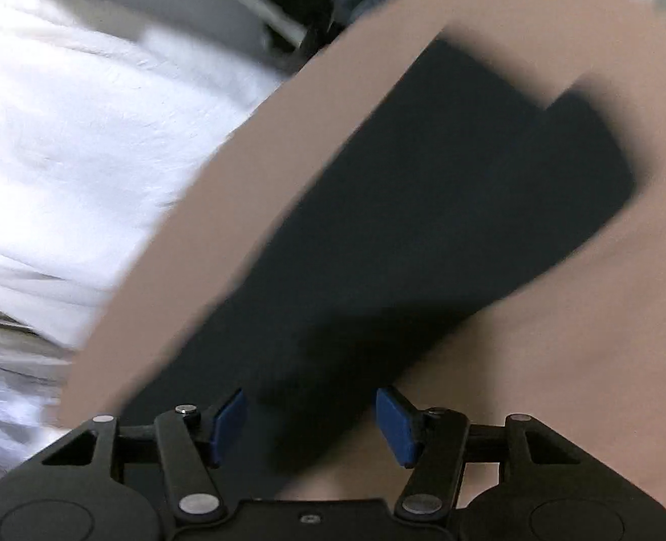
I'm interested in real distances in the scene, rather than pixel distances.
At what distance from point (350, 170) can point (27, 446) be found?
1457 millimetres

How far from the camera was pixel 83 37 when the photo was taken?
1.396 feet

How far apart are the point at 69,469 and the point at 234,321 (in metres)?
0.281

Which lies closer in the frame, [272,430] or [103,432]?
[103,432]

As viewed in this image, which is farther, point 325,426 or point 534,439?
point 325,426

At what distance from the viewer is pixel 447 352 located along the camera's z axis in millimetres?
220

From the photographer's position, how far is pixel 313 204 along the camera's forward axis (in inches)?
11.99

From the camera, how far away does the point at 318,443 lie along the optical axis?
0.252m

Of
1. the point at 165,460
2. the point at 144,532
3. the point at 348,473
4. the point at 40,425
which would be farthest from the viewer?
the point at 40,425

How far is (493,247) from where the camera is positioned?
212 millimetres

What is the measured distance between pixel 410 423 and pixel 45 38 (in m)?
0.700

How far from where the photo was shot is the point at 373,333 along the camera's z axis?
0.243 metres

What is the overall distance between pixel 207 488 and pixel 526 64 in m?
0.303

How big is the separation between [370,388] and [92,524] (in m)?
0.212

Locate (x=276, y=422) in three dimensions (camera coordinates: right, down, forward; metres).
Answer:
(-0.043, 0.116, 0.270)

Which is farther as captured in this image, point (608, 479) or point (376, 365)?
point (376, 365)

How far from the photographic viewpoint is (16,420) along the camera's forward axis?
935mm

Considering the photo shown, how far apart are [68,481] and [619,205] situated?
0.262 metres

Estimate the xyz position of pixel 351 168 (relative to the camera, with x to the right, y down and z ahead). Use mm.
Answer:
(15, -80, 290)

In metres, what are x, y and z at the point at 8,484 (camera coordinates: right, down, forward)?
(-0.060, 0.038, 0.042)

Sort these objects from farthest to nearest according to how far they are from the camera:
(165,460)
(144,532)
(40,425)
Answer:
(40,425) → (165,460) → (144,532)

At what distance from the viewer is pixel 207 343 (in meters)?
0.349

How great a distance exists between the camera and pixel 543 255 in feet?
0.648
